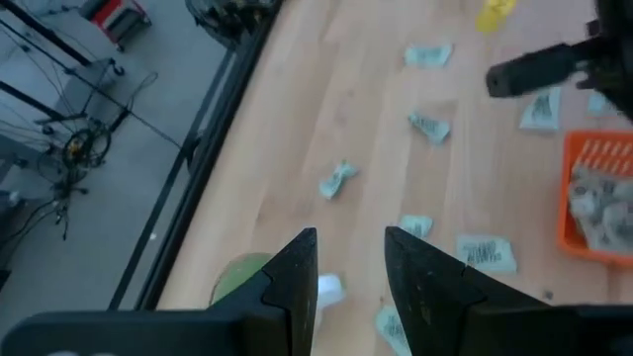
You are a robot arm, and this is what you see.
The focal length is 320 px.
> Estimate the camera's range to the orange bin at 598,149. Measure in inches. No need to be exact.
around 11 inches
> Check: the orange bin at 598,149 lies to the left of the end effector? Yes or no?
no
